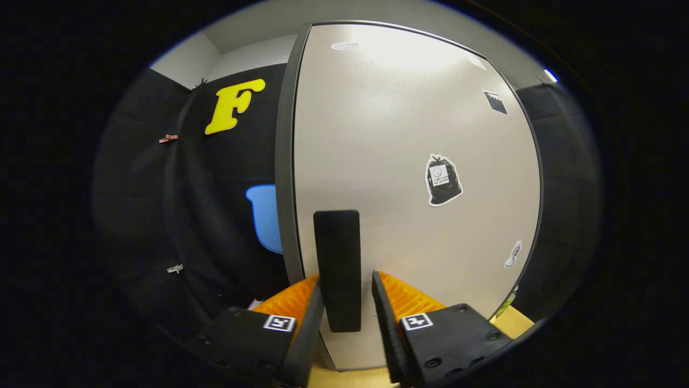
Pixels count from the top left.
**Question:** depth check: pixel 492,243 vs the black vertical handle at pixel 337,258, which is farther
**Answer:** Pixel 492,243

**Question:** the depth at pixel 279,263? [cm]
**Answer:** About 60.4 cm

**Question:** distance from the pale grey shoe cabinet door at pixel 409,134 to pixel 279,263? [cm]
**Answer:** About 66.0 cm

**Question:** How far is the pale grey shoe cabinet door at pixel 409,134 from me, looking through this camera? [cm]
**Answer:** About 14.6 cm

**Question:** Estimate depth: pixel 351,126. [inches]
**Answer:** About 5.7 in

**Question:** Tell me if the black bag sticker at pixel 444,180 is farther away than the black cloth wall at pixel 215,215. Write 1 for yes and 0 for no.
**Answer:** 0

